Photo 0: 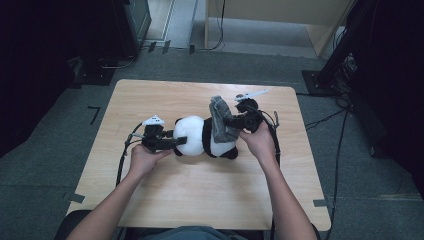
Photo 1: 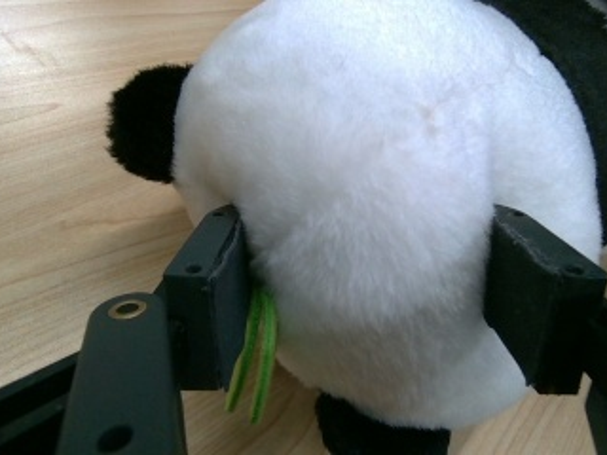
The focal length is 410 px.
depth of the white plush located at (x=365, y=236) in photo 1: 96 millimetres.
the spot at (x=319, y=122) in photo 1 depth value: 99 millimetres.
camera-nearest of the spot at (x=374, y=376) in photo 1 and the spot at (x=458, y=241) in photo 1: The spot at (x=458, y=241) in photo 1.
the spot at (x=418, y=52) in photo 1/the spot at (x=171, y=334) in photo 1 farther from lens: The spot at (x=418, y=52) in photo 1.
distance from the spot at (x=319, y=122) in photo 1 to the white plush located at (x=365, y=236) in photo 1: 29 millimetres.
